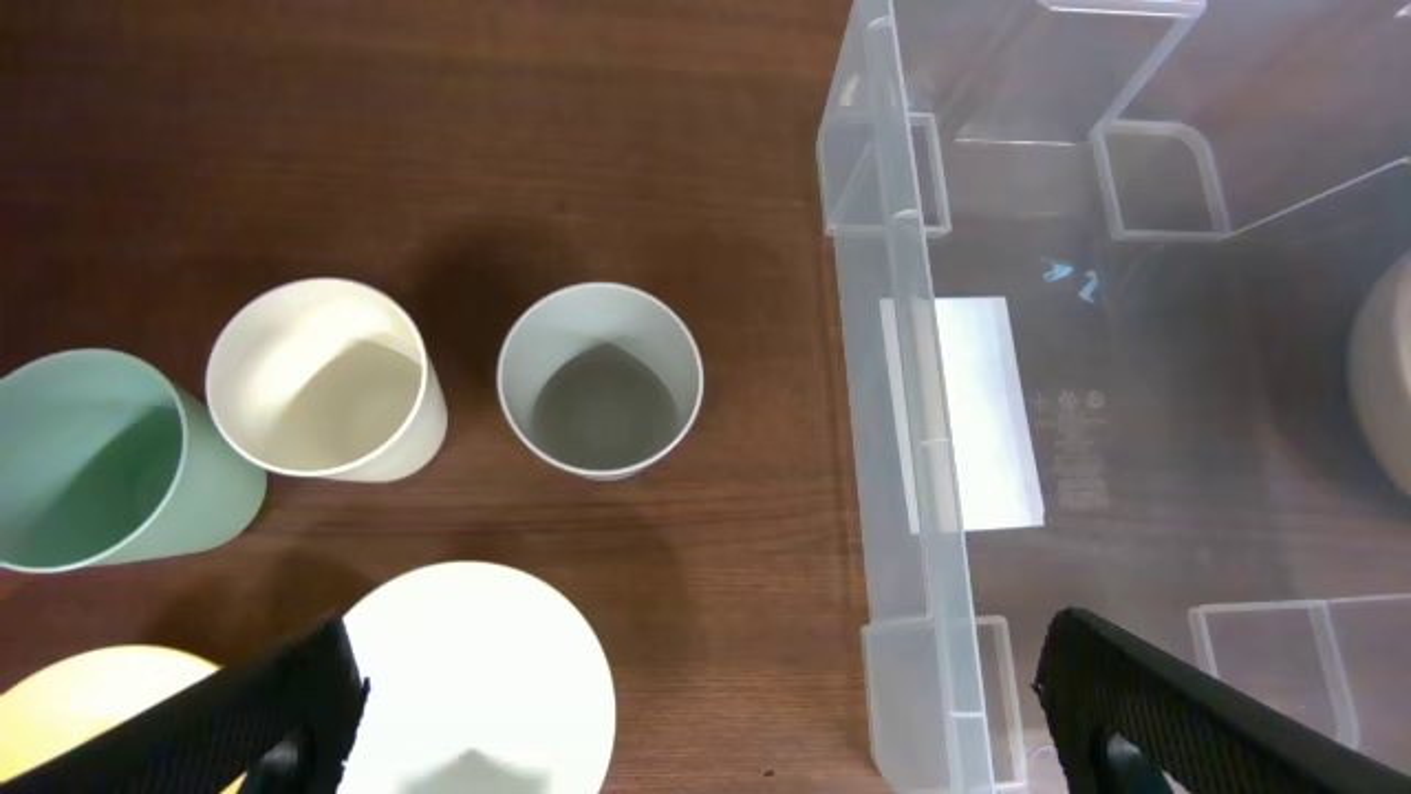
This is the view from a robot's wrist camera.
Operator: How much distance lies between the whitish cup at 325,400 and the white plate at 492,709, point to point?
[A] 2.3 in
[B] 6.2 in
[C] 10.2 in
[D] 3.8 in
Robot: B
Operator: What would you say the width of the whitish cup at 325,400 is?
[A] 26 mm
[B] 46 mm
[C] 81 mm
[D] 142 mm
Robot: C
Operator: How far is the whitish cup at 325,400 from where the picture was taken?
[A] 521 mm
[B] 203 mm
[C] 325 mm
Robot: C
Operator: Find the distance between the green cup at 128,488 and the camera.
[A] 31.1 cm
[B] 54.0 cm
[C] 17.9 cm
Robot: A
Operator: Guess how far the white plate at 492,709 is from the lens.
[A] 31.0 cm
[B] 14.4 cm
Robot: A
